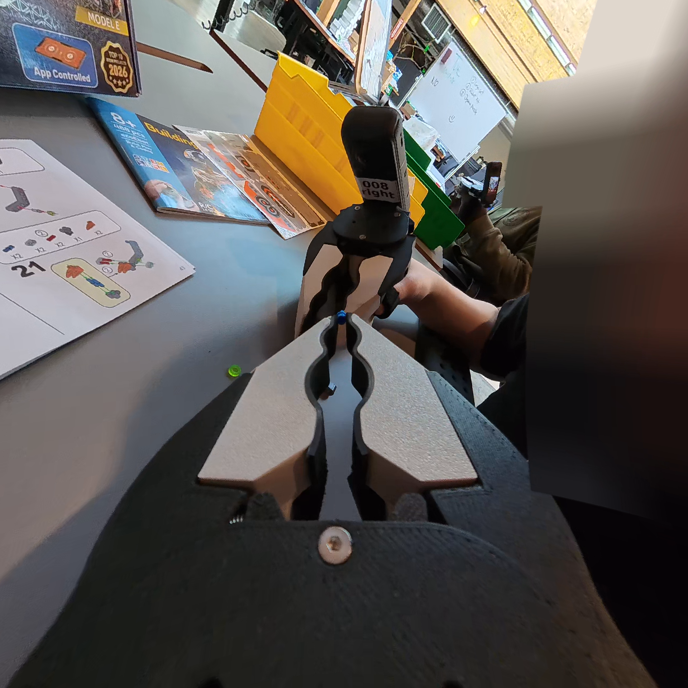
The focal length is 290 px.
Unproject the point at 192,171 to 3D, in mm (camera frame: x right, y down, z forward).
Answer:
(-149, -170, 284)

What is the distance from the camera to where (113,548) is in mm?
53

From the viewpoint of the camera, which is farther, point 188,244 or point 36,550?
point 188,244

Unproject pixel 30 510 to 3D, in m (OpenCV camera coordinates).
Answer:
(-0.118, 0.062, 0.108)

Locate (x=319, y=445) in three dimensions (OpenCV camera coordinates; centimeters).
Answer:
(-0.6, 2.6, 7.4)

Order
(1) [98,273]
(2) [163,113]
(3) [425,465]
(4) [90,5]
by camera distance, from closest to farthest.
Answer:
1. (3) [425,465]
2. (1) [98,273]
3. (4) [90,5]
4. (2) [163,113]

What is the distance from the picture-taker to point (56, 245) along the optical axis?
165mm

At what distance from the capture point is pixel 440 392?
0.087 metres

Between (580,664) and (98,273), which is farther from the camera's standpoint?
(98,273)

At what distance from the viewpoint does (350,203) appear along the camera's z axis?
456 millimetres

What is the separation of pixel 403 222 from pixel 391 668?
0.279 metres

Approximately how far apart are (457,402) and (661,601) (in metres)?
0.280

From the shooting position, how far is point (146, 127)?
273 mm

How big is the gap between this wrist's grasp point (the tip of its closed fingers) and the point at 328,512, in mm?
127

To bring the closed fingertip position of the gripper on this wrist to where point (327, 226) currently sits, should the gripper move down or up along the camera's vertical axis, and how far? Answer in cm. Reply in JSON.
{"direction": "up", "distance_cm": 10.1}

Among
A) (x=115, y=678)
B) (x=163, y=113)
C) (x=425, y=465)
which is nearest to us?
(x=115, y=678)

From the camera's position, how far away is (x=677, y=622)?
0.643 feet

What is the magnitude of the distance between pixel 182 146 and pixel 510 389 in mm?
450

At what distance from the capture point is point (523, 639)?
4.0cm

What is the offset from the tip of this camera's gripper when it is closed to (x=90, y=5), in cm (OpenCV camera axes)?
(-17.5, -22.0, 4.7)

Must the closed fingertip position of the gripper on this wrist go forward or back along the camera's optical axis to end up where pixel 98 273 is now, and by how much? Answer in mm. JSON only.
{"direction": "forward", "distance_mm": 19}

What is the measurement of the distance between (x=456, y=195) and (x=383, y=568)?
100.2 cm

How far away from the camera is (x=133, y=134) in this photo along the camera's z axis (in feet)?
0.830

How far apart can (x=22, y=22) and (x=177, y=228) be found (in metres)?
0.129

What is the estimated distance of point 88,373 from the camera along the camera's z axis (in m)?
0.143

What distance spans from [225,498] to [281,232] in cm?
31.9
